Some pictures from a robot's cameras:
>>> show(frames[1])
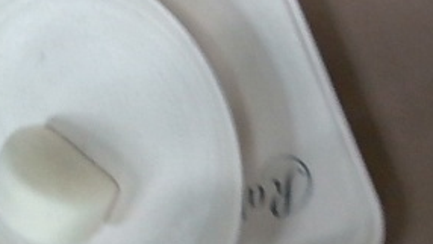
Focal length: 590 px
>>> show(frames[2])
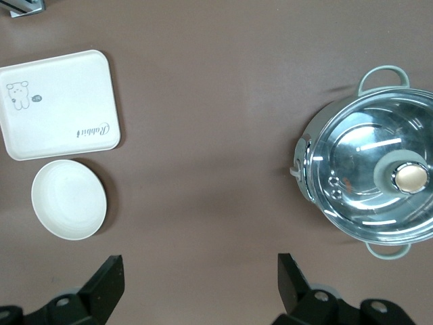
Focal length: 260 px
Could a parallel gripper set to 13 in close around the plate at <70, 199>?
yep
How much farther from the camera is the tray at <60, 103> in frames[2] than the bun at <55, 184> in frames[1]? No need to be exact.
12 in
